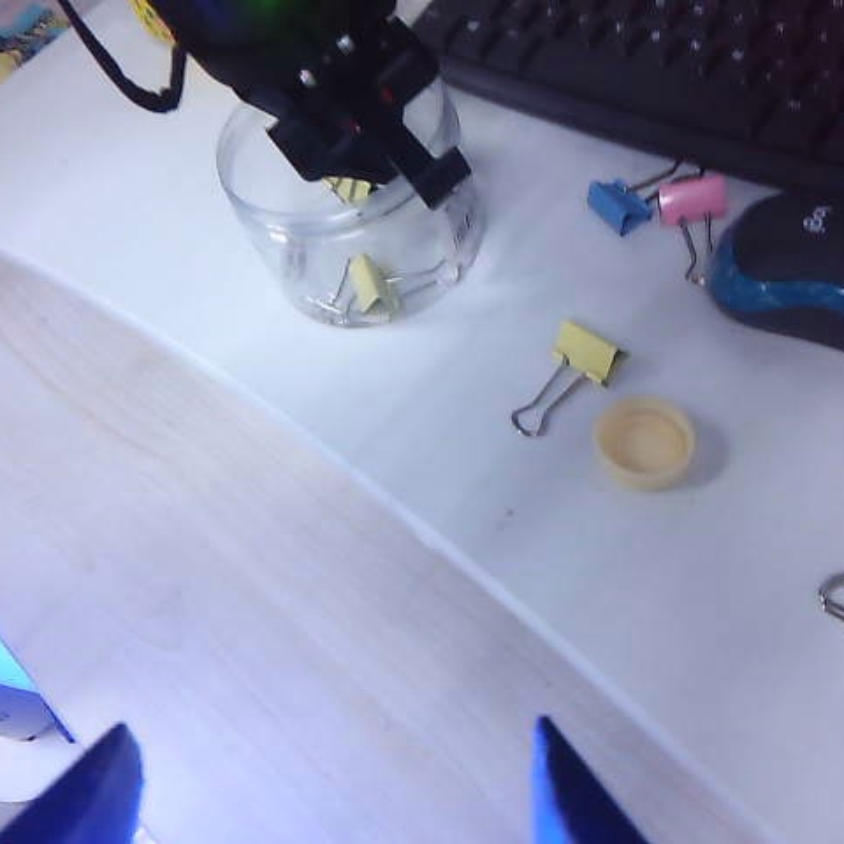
pointing at the black keyboard at <822, 95>: required horizontal and vertical move
In metres, please. Return JSON. Count right and up as positive.
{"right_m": 0.165, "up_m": 0.024}
How far forward along the approach axis does the black keyboard at <822, 95> sit relative to the gripper's fingertips in metres? Return JSON.
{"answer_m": 0.283}
Is the gripper to the left of the clip at <579, 350> in the image? Return JSON.
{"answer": true}
How far does the arm still need to advance before the fingertips are even with the clip at <579, 350> in metres? Return JSON.
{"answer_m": 0.215}
